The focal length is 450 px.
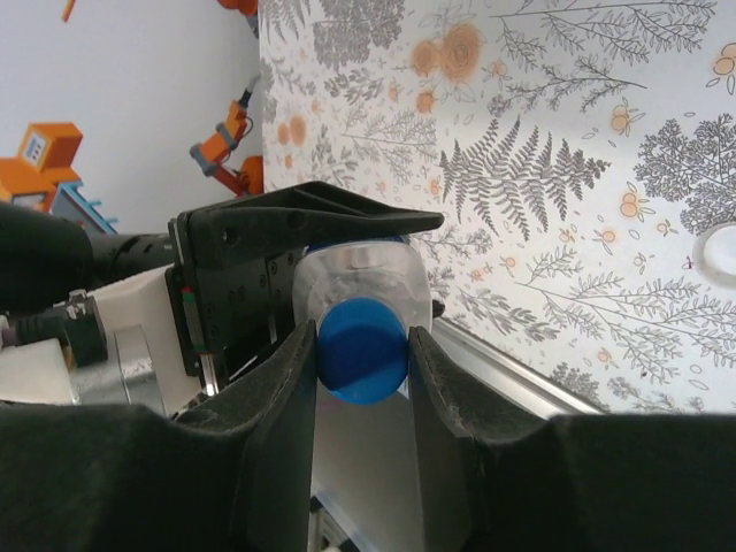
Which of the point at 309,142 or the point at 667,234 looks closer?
the point at 667,234

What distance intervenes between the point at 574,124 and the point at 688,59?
0.076m

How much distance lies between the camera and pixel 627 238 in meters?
0.322

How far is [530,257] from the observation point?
385 mm

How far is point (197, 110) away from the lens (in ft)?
2.240

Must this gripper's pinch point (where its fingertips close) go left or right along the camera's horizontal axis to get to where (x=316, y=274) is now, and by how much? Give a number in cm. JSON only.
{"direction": "left", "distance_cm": 2.0}

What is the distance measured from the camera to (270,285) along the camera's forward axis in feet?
0.747

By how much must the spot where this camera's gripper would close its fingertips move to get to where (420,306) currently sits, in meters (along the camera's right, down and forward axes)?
(0.022, -0.006, 0.032)

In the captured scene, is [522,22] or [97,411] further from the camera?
[522,22]

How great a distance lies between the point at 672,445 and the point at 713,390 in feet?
1.137

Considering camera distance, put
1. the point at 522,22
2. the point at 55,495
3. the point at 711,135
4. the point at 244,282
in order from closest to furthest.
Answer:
the point at 55,495 → the point at 244,282 → the point at 711,135 → the point at 522,22

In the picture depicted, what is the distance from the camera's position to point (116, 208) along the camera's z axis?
0.656 metres

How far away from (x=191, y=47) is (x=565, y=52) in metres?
0.539

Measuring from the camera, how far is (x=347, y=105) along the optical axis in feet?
1.712

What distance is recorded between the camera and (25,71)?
0.537m

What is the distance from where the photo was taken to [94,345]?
5.33 inches

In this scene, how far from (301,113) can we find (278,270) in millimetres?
424

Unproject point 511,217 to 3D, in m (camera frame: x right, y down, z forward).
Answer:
(0.122, -0.049, 0.391)

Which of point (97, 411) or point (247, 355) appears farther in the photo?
point (247, 355)

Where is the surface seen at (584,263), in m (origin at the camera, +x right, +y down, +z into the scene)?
(0.167, -0.008, 0.350)

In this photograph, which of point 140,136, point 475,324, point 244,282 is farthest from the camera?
point 140,136

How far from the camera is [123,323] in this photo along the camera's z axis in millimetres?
156

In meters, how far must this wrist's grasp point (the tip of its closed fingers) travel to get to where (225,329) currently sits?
0.078

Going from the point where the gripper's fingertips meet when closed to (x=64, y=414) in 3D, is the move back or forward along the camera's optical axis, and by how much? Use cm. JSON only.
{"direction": "back", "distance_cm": 11.5}

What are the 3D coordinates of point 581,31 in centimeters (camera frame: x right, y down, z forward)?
(14.7, -16.9, 31.2)

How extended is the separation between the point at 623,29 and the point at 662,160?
0.293 feet

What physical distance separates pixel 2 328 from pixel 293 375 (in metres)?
0.098
